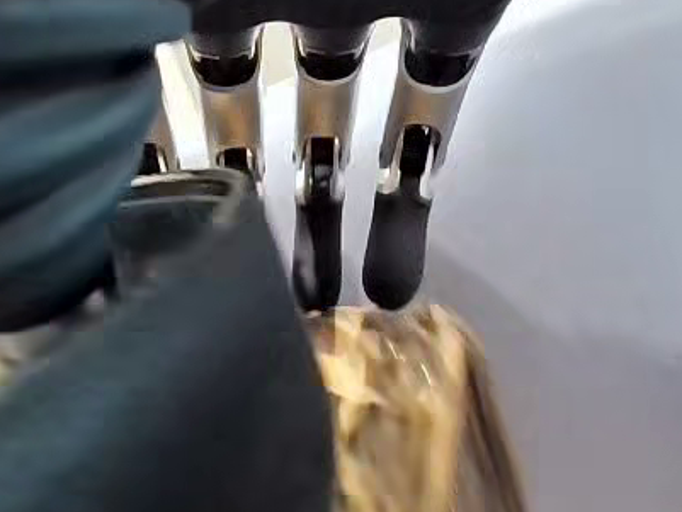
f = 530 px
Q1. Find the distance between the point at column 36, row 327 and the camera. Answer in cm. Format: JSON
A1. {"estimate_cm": 6.2}

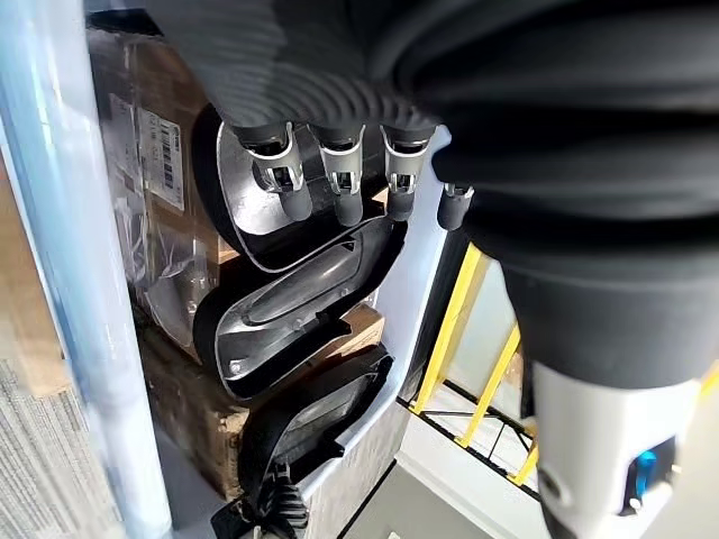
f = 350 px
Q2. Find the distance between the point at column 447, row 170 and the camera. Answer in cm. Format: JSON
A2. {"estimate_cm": 6.7}

